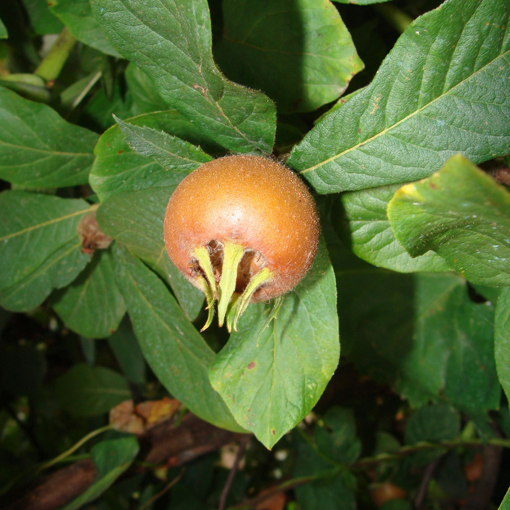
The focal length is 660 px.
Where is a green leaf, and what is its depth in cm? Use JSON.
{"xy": [281, 356], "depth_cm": 17.7}
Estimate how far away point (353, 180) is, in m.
0.157
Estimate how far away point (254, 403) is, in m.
0.178
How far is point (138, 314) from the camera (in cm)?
21.5
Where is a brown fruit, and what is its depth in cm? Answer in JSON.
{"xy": [242, 230], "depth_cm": 13.9}
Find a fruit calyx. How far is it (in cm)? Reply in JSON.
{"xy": [229, 279], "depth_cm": 14.2}
